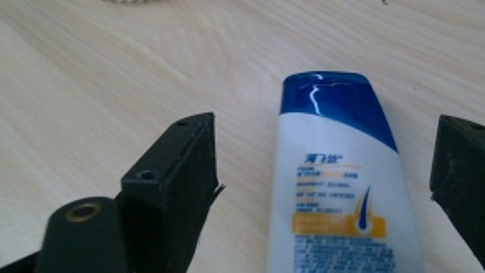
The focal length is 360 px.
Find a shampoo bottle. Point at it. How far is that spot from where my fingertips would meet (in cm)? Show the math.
Where the fingertips would meet: at (317, 131), depth ≈ 11.2 cm
Shampoo bottle: at (341, 217), depth ≈ 13.2 cm
Ahead = object depth - fingertip depth = 13.2 - 11.2 = 2.0 cm
Right of the fingertips ≈ 1.1 cm
Down from the fingertips ≈ 3.3 cm
Distance = √(ahead² + right² + down²) = √(2.0² + 1.1² + 3.3²) = 4.0 cm
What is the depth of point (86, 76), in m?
0.21
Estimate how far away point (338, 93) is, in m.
0.16
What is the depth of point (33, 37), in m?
0.23
